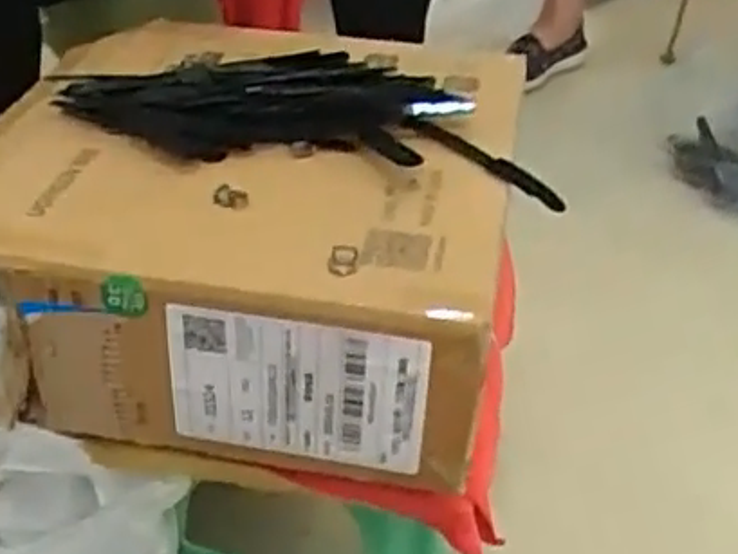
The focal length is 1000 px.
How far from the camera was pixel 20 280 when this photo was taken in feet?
1.858

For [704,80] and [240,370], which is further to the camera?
[704,80]

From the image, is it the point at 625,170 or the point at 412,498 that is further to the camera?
the point at 625,170

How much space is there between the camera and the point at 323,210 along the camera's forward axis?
0.615 metres

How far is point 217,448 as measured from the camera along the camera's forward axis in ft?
2.053

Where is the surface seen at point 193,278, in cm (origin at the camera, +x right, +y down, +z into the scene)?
(-9.8, 0.1, 55.3)

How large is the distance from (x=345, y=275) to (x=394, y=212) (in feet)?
0.226

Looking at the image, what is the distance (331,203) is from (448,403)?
147 millimetres

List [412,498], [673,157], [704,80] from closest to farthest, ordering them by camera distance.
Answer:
[412,498], [673,157], [704,80]

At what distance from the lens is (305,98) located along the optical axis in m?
0.692

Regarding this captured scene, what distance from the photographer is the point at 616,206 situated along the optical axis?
131.5 cm

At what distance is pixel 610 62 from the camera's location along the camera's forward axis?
164.9 centimetres

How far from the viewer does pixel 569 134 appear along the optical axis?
58.46 inches

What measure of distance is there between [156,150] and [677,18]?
1.270m

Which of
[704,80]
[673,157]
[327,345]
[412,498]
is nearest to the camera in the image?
[327,345]

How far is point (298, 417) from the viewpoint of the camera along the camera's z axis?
59.5 centimetres

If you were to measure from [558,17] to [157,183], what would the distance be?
3.553ft

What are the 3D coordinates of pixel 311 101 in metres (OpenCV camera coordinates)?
(-0.040, -0.120, 0.692)

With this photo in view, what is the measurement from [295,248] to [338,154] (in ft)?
0.397

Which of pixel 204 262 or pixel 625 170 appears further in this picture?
pixel 625 170

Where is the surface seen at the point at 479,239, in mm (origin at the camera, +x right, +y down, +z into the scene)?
(63, -22, 583)

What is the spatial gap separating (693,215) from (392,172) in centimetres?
78.9

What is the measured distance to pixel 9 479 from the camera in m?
0.774
